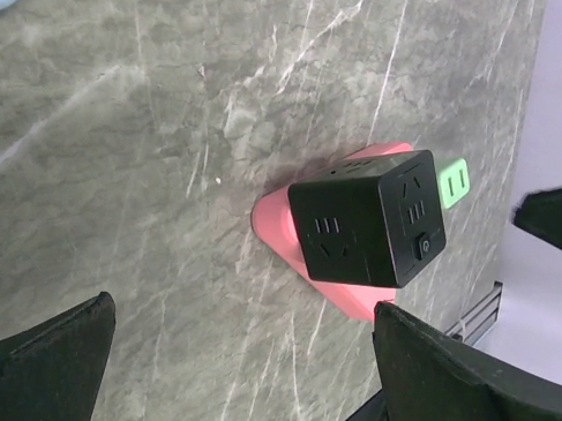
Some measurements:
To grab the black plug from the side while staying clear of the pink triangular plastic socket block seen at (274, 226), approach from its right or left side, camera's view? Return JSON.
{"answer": "right"}

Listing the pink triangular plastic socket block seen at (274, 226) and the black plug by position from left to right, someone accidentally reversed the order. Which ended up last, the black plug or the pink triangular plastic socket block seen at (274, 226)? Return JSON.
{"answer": "the pink triangular plastic socket block"}

